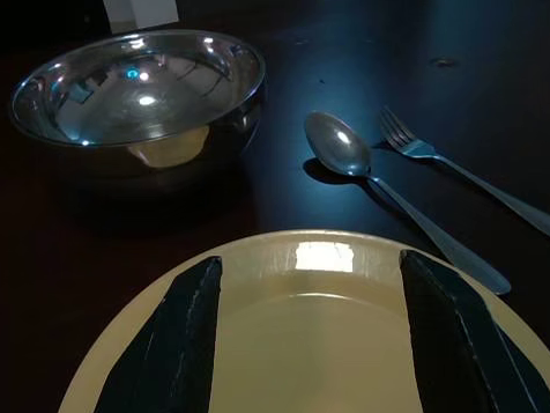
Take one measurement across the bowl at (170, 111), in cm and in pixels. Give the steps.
Physical span ~ 15.2 cm
Opposite edges: (13, 120), (260, 106)
Span in the image = sqrt((260 - 13)**2 + (120 - 106)**2) = 247 px
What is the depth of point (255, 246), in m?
0.267
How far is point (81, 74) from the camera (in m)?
0.345
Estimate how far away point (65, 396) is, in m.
0.218
